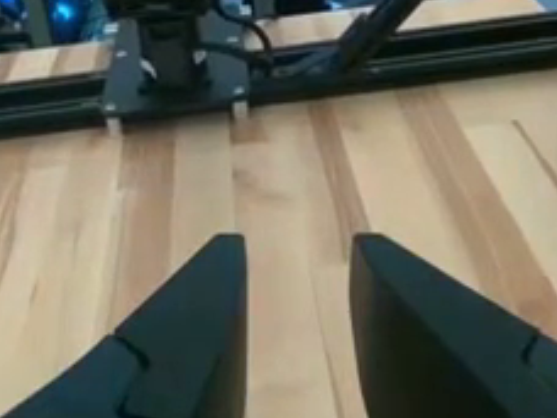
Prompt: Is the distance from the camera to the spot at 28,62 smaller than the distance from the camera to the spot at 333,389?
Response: no

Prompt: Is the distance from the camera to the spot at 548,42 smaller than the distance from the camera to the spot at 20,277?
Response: no

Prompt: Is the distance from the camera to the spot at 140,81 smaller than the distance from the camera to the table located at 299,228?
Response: no

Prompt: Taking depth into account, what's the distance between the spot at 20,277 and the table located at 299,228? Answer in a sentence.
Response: That's roughly 18.5 centimetres.

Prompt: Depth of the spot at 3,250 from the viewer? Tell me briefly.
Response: 53.9 centimetres, roughly.

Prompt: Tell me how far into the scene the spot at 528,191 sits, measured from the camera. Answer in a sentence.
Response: It's roughly 53.9 centimetres from the lens.

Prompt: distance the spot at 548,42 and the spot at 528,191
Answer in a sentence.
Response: The distance is about 20.6 centimetres.

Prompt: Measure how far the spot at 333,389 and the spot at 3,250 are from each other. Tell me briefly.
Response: About 25.7 centimetres, straight-line.

